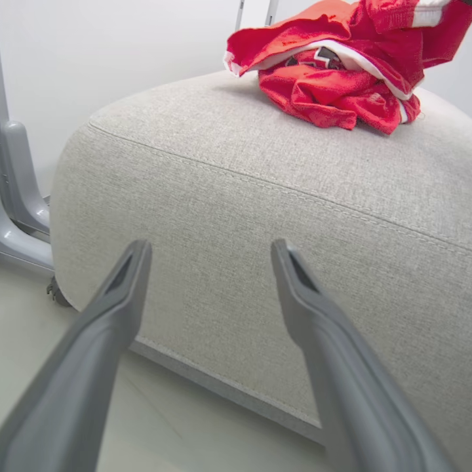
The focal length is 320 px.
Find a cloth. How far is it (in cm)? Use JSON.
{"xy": [339, 58], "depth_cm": 30.9}
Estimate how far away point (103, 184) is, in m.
0.29
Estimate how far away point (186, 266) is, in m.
0.28
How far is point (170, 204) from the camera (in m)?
0.27
